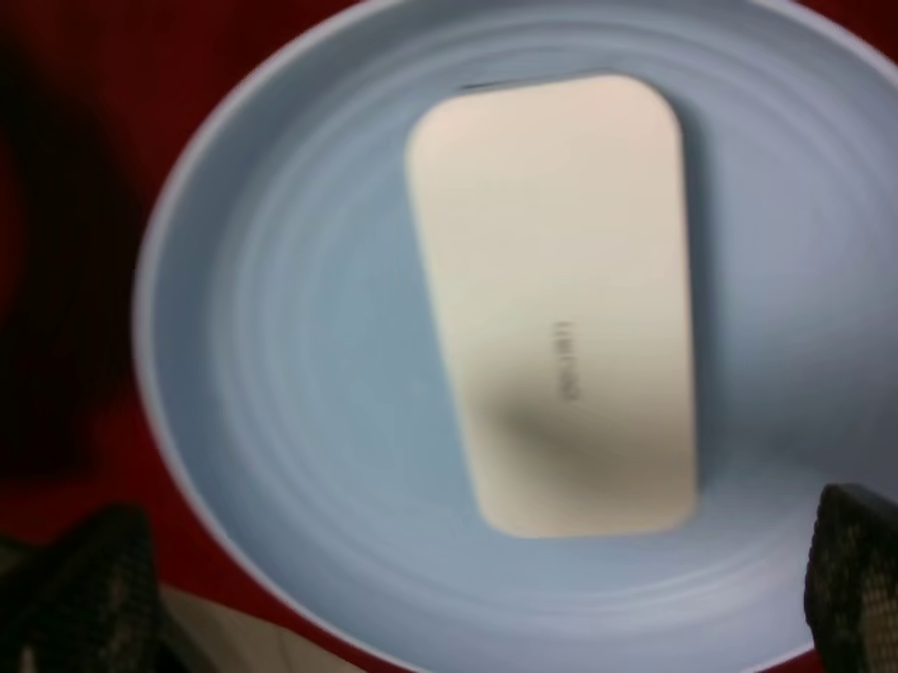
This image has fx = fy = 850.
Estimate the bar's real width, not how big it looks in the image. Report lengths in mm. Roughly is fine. 61 mm
